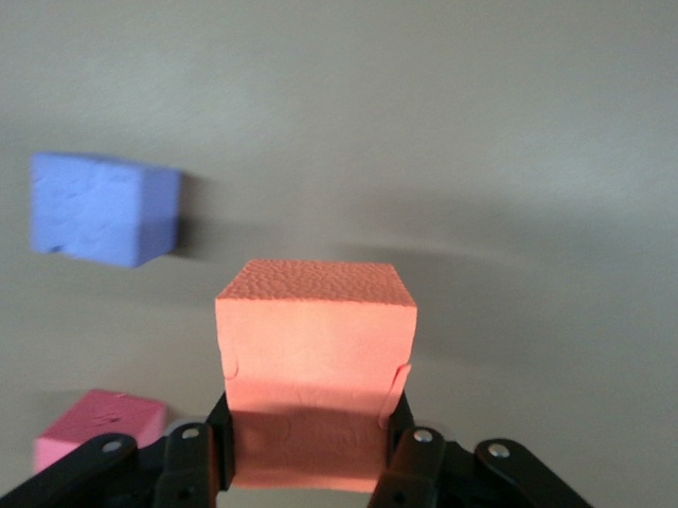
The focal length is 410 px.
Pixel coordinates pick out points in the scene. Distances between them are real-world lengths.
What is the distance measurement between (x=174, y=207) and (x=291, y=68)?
4.96 inches

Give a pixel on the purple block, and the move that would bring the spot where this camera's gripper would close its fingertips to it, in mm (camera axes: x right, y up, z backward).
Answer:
(101, 209), offset (-130, 91, -73)

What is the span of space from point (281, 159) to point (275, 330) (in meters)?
0.189

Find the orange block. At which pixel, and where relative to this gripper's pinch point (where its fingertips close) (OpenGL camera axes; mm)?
(315, 349), offset (2, 35, 42)

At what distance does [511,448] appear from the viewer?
0.351ft

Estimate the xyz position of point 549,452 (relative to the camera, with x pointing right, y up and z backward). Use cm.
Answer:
(16.9, -15.9, -33.3)

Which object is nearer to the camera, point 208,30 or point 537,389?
point 208,30

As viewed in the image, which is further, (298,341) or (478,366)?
(478,366)

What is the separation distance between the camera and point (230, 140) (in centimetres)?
28.2

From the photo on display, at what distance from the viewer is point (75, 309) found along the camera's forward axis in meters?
0.312

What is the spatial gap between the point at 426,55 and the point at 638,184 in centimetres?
17.3

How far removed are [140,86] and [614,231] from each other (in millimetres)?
345

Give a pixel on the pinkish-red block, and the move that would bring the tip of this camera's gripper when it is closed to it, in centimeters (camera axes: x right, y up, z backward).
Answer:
(95,421), offset (-16.9, -5.6, -13.1)

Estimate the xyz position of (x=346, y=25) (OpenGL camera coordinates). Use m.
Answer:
(0.003, 0.151, -0.264)

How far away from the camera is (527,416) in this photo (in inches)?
12.84

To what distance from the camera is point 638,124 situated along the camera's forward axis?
10.81 inches

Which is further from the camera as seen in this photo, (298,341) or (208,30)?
(208,30)

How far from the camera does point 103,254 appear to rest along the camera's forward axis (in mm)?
243

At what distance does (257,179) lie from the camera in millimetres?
288

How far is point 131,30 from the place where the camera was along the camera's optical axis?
0.267 meters
